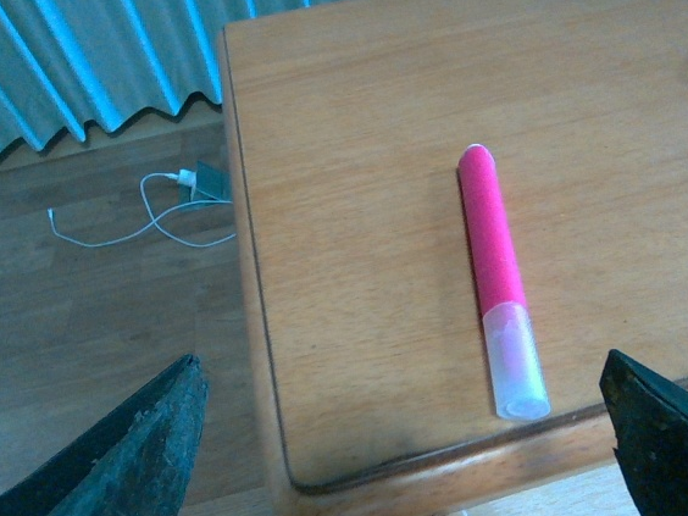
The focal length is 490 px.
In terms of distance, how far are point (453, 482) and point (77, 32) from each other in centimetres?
131.6

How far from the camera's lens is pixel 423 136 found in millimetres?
264

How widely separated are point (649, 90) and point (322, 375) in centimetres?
24.4

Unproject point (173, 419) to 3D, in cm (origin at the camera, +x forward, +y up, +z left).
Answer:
(8.3, -2.8, 2.9)

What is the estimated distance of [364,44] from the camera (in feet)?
1.16

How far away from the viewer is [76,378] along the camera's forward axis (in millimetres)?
796

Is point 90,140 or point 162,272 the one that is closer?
point 162,272

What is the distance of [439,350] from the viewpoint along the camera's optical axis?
16.9cm

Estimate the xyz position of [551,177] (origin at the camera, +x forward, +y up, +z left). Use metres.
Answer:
(0.226, 0.037, -0.097)

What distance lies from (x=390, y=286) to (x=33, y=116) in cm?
135.8

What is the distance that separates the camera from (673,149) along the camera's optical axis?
0.23 meters

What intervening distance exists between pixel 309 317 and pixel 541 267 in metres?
0.09

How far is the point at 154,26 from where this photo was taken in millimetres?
1167

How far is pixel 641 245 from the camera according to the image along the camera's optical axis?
19.2cm

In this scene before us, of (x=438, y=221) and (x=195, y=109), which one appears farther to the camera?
(x=195, y=109)

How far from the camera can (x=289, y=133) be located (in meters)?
0.28

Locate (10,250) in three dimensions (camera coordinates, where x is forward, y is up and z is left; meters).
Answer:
(1.027, 0.015, 0.703)

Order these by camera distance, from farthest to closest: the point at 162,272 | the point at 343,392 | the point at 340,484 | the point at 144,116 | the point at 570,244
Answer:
the point at 144,116
the point at 162,272
the point at 570,244
the point at 343,392
the point at 340,484

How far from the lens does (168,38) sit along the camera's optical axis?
3.927ft

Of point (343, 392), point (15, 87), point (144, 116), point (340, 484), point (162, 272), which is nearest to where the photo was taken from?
point (340, 484)

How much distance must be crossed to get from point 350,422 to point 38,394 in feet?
2.70

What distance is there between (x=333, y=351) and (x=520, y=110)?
0.18 metres
